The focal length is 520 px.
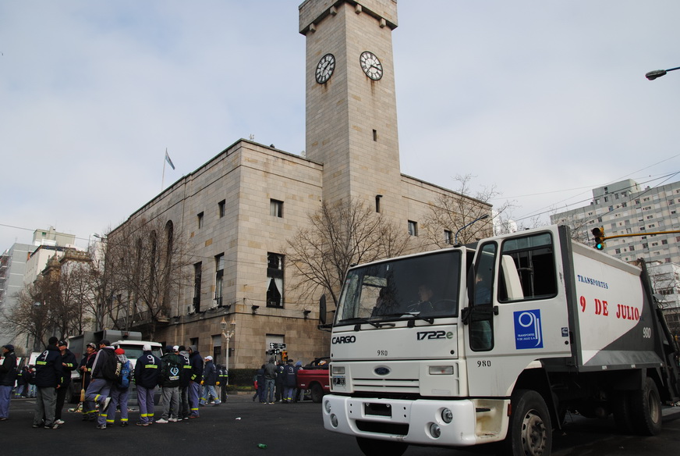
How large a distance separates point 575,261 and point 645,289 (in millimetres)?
4390

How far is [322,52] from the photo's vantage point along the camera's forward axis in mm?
39188

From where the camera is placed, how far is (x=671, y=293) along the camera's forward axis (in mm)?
62062

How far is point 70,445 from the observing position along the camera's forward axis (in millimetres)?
9047

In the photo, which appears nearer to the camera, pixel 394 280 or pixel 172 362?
pixel 394 280

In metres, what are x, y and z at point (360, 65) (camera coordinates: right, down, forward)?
(1.48, -11.66, 37.38)

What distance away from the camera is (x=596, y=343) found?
7.32m

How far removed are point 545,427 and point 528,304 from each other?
5.24 feet

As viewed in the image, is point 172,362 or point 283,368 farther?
point 283,368

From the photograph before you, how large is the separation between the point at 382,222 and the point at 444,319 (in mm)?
27691

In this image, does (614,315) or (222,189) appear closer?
(614,315)

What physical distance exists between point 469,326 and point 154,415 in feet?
38.5

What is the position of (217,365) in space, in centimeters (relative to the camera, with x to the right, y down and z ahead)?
(-552, 622, 2356)

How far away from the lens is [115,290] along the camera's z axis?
40188 millimetres

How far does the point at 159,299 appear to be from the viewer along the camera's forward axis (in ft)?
126

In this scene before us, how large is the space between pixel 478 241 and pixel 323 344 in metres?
27.6

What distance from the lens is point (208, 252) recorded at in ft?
114

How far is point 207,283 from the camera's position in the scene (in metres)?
34.6

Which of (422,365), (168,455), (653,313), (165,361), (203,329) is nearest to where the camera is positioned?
(422,365)

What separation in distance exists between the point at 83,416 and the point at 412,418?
1116 cm

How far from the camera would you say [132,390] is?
16.6 meters

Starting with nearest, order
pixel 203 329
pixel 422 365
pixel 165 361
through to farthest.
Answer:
pixel 422 365
pixel 165 361
pixel 203 329

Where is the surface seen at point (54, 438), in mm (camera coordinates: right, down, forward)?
(-5359, 3951, 9797)
